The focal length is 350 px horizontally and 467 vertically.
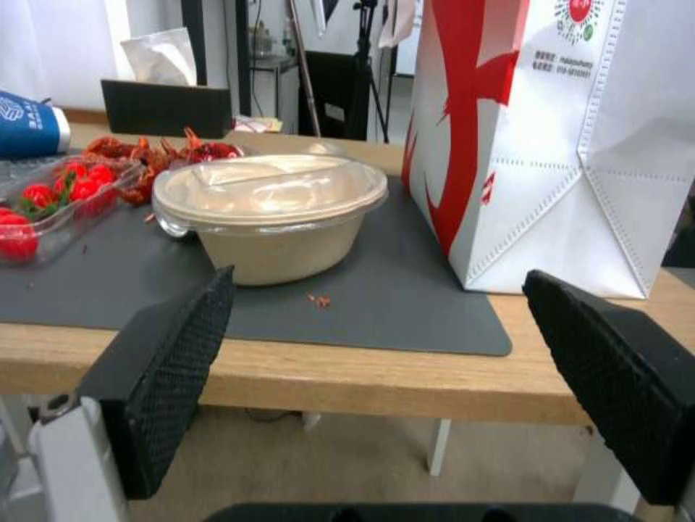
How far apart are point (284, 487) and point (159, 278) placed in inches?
33.84

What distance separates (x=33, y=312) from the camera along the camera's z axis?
27.2 centimetres

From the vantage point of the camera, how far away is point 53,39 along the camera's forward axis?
733 millimetres

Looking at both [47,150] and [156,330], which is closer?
[156,330]

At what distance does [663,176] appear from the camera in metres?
0.33

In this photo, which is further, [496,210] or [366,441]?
[366,441]

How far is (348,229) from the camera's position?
1.055ft

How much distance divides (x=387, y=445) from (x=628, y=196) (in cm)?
98.0

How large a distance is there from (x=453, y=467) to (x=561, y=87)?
103.4 centimetres

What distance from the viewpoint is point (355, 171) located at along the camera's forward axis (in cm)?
37.5

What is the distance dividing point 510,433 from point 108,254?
129.4cm

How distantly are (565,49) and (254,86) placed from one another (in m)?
1.66

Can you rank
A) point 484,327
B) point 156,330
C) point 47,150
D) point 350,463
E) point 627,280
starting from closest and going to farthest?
1. point 156,330
2. point 484,327
3. point 627,280
4. point 47,150
5. point 350,463

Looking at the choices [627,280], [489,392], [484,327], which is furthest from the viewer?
[627,280]

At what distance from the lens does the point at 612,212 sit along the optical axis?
0.34 meters

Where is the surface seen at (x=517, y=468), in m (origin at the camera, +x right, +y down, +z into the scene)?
(0.548, 0.500, 1.138)

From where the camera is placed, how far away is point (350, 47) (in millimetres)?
2572

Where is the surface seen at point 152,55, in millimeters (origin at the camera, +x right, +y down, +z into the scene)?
(-394, -314, 702)

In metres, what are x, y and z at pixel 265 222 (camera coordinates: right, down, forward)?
(-0.062, -0.022, 0.261)

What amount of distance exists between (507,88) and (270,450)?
3.503 feet

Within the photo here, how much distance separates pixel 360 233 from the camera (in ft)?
1.39

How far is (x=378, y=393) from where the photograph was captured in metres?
0.24
